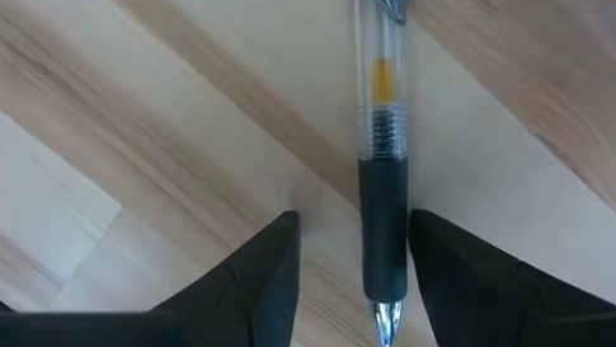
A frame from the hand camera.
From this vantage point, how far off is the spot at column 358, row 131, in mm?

98mm

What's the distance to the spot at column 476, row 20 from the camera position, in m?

0.087m

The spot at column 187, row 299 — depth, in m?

0.063m

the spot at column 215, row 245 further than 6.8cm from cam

yes

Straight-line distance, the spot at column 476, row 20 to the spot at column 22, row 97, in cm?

11.1cm

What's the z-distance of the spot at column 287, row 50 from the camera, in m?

0.094m

